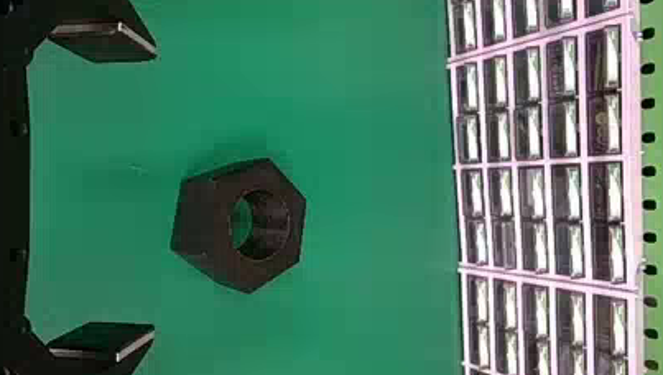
Of the spot at (594, 252) and the spot at (53, 112), the one in front from the camera's view is the spot at (53, 112).
Seen from the camera, the spot at (454, 76) lies at a depth of 558 mm.
The spot at (160, 342) appears at a camera distance of 250 mm.
Checking the spot at (563, 352) against the spot at (173, 147), the one with less depth is the spot at (173, 147).
